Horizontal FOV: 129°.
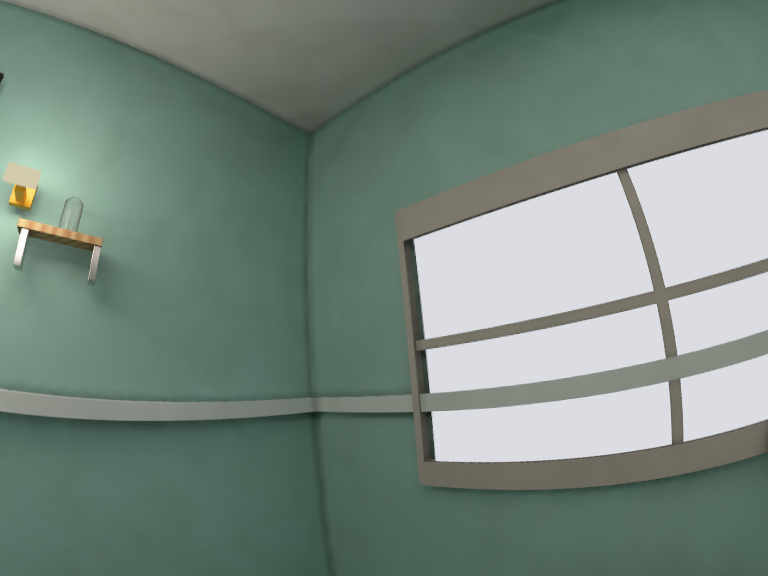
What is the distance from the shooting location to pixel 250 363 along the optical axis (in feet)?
4.778

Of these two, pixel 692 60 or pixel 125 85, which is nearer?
pixel 692 60

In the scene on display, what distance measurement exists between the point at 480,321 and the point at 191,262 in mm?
1210

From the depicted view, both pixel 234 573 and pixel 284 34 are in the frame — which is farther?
pixel 284 34

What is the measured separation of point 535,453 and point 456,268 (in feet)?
2.397

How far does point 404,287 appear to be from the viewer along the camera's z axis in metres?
1.386

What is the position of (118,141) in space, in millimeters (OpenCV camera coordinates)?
(-1163, -642, 1085)

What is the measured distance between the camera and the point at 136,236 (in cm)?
113.0

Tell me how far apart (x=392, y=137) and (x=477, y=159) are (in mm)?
531

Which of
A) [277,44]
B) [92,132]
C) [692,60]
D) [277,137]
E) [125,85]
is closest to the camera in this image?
[692,60]

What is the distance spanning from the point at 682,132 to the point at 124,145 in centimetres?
218.4

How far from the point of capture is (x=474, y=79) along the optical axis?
1.385 m

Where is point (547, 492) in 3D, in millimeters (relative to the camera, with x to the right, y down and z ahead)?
(557, 696, 928)

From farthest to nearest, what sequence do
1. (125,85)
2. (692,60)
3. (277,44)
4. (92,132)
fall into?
1. (277,44)
2. (125,85)
3. (92,132)
4. (692,60)

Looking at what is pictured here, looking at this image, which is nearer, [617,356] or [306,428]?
[617,356]

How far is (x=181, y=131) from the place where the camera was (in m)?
1.361

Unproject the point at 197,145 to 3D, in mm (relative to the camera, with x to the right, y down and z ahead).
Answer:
(-930, -711, 1430)

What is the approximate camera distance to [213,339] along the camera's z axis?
4.383 ft

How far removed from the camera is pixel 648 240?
0.844 m

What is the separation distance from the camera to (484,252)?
1.213 metres

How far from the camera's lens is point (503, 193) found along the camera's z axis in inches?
46.32

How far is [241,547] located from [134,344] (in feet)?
3.240

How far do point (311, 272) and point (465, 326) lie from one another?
3.177 ft
